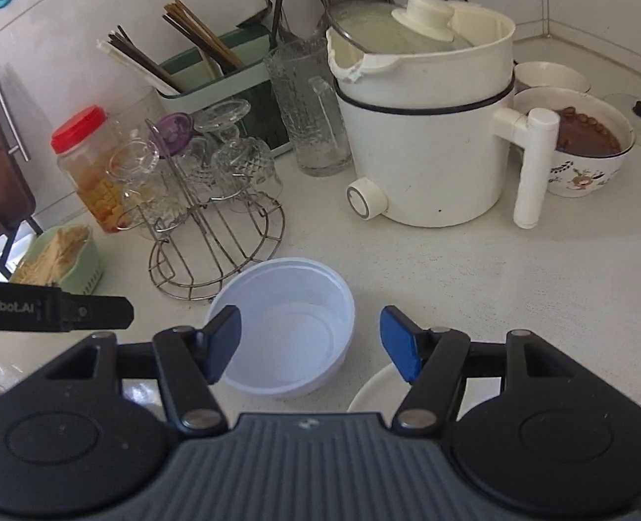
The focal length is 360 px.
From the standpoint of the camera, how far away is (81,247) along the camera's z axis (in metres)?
0.352

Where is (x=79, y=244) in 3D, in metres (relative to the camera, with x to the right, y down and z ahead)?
(-0.272, -0.011, 0.349)

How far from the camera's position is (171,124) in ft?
1.112

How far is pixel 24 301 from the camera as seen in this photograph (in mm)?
113

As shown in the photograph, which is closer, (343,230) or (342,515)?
(342,515)

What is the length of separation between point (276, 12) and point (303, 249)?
0.293 metres

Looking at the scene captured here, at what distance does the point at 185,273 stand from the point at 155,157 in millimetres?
128

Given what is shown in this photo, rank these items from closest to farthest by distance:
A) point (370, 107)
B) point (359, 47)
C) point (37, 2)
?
point (359, 47), point (370, 107), point (37, 2)

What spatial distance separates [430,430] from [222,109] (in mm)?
348

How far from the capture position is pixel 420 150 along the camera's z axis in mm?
271

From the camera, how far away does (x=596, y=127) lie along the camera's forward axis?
309mm

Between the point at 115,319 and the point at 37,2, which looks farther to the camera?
the point at 37,2

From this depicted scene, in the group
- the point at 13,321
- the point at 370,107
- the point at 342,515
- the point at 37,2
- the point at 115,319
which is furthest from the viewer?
the point at 37,2

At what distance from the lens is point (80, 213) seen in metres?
0.534

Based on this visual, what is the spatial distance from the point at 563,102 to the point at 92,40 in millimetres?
621

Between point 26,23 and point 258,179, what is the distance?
0.423 m

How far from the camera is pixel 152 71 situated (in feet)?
1.194

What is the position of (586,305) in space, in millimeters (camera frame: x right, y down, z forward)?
(222, 44, 246)

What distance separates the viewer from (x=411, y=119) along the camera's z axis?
250 mm

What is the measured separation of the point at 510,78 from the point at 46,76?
1.889 ft

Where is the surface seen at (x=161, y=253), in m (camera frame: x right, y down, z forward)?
(-0.189, -0.006, 0.407)

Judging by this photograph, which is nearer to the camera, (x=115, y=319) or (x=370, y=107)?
(x=115, y=319)

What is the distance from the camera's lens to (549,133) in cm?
21.3
